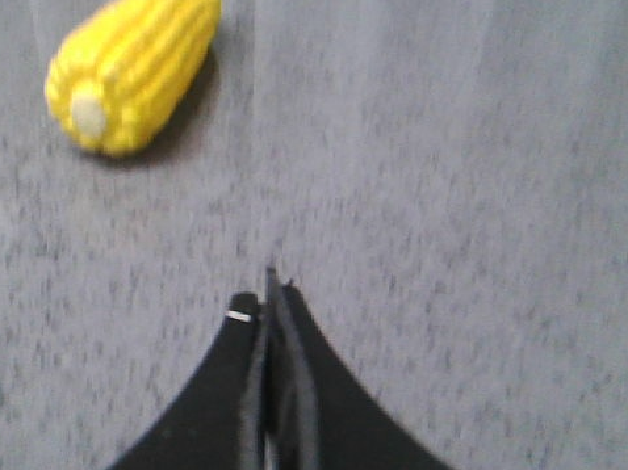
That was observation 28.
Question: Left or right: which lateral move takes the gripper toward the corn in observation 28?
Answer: left

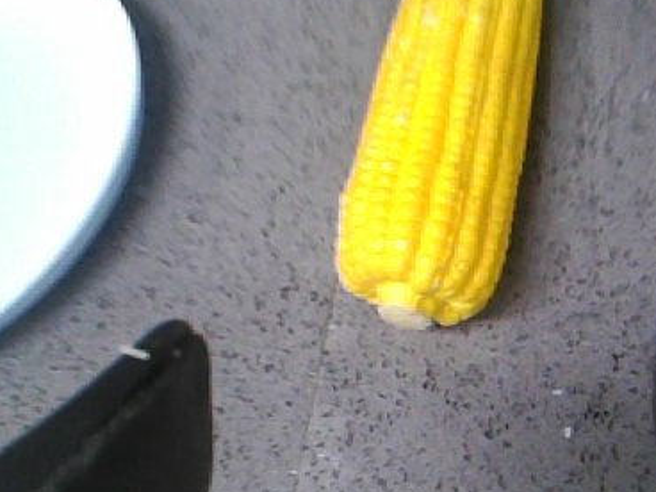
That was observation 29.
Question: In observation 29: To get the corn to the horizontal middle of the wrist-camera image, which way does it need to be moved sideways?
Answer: left

